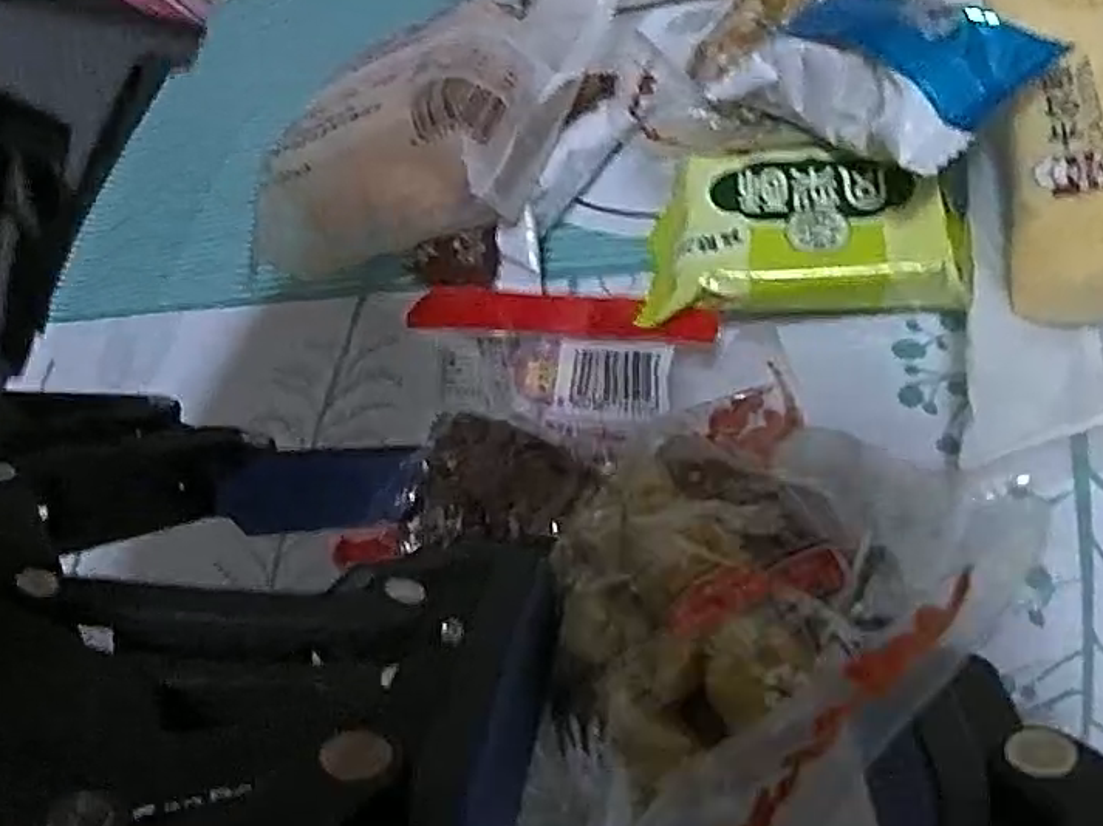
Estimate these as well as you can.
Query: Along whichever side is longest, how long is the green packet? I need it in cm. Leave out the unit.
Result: 7.3
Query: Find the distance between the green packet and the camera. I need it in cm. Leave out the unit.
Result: 20.9
